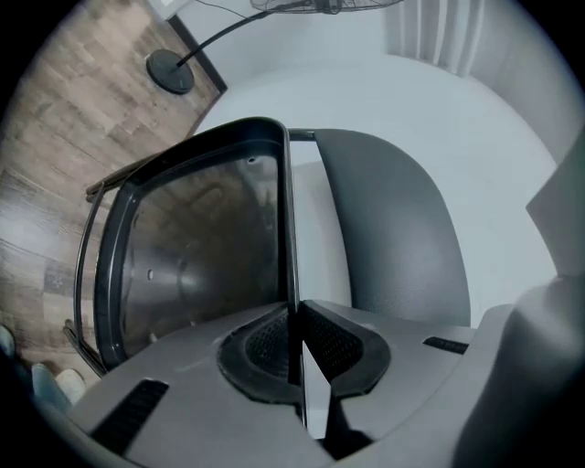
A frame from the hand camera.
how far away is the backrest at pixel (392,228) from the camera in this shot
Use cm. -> approx. 13.7 cm
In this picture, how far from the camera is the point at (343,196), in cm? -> approx. 15.7 cm
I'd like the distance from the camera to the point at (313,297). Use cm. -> approx. 18.4 cm
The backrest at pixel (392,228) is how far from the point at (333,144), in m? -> approx. 0.139 m
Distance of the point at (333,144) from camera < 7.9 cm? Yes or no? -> no
